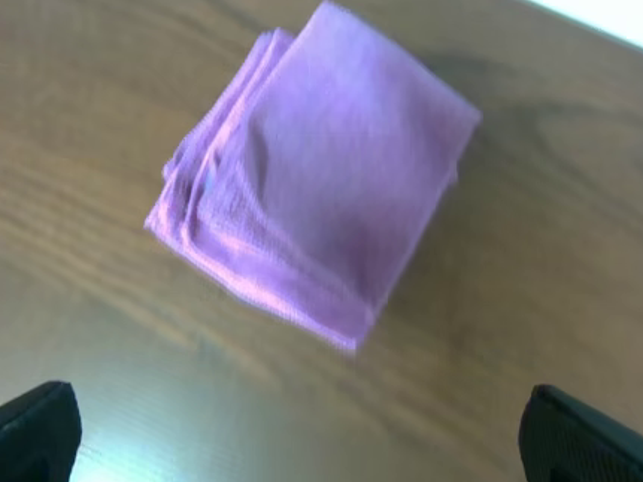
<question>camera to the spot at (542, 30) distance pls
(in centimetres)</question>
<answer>38.7 cm</answer>
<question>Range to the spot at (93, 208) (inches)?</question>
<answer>12.3 in</answer>
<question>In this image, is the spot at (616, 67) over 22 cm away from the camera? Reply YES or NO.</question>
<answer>YES</answer>
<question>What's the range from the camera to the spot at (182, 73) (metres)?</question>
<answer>0.341 m</answer>
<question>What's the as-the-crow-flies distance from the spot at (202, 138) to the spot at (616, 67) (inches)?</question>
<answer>12.9 in</answer>
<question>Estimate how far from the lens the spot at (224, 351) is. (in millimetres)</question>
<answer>305 mm</answer>
